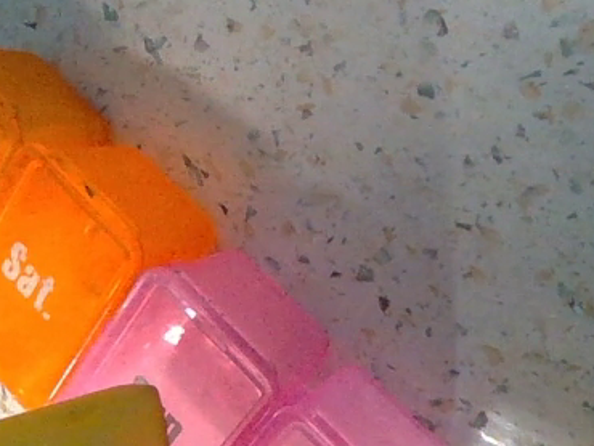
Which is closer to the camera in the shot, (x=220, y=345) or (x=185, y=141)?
(x=220, y=345)

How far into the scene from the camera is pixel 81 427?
0.264ft

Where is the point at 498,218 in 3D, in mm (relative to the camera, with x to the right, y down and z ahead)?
(31, -1, 94)

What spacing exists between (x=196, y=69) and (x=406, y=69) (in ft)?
0.129

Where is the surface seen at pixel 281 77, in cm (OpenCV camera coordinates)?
(-0.2, -2.5, 10.7)

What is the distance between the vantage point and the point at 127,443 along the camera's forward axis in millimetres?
86

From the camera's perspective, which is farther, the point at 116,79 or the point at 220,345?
the point at 116,79

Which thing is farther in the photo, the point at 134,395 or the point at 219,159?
the point at 219,159

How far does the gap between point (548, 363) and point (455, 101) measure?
0.140 feet

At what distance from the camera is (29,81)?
0.117 metres

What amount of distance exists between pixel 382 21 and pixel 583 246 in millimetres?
46

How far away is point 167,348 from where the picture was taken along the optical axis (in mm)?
98

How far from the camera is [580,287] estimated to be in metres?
0.090

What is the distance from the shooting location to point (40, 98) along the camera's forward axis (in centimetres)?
11.4

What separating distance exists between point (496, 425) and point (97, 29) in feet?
0.333

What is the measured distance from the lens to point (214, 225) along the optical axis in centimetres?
11.7

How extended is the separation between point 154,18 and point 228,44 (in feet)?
0.054

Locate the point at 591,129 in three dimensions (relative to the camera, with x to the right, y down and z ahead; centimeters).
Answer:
(4.2, -1.3, 8.6)

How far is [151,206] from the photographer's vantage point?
0.107 m

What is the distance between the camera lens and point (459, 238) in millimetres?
97

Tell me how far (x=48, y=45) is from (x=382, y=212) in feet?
0.251
